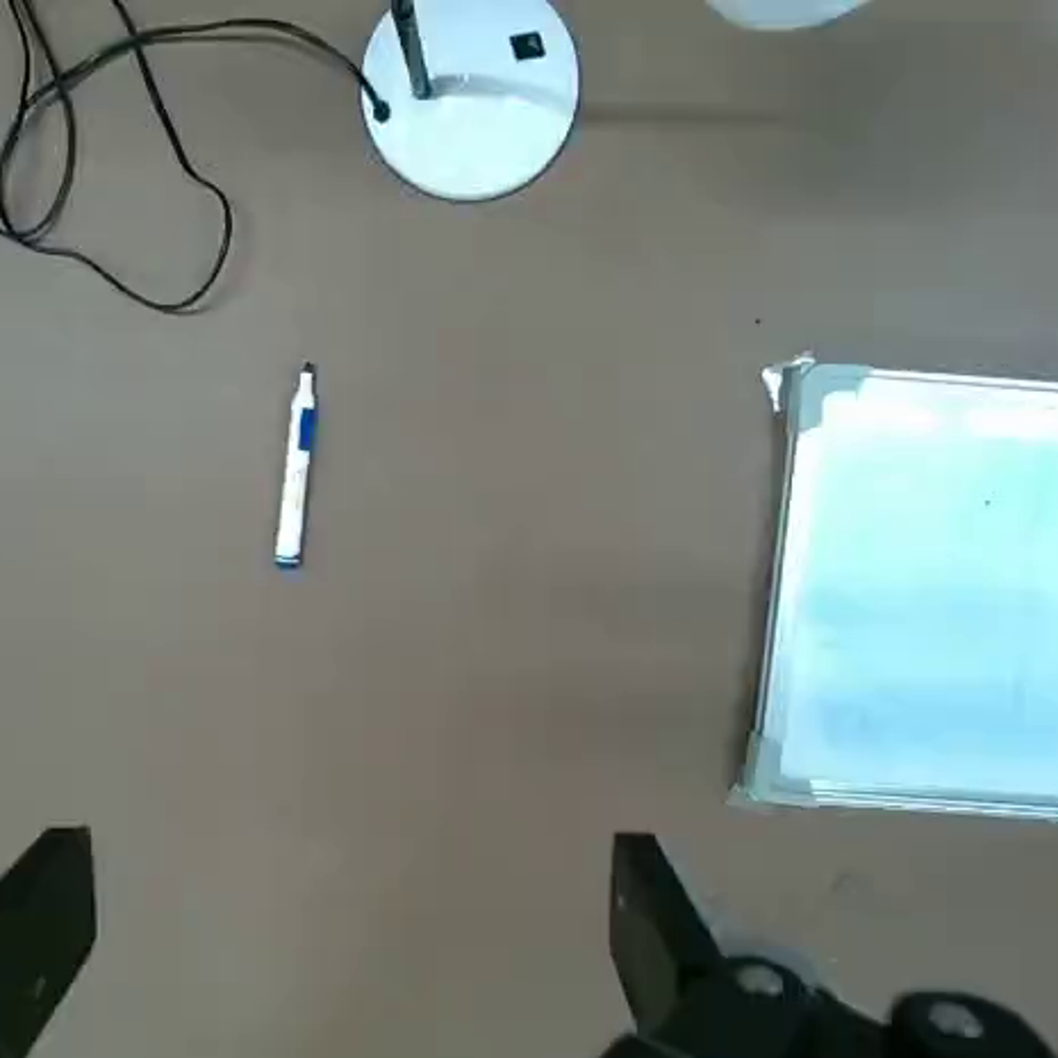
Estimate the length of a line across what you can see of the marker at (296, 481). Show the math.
True size ≈ 13.6 cm
Opposite edges: (287, 568), (310, 364)
Apparent size = sqrt((310 - 287)^2 + (568 - 364)^2) = 205 px
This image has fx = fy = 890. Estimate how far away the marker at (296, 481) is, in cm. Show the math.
Depth = focal length * true size / apparent size = 890 * 13.6 / 205 = 59.0 cm
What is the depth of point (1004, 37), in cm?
55.7
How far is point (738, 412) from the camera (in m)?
0.58
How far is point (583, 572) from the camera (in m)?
0.60
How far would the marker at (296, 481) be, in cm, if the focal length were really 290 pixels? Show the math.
Depth = focal length * true size / apparent size = 290 * 13.6 / 205 = 19.2 cm
